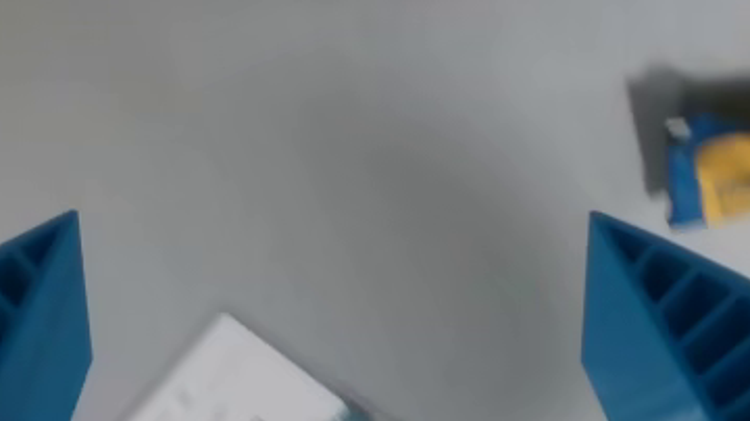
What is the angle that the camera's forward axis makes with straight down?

About 21 degrees.

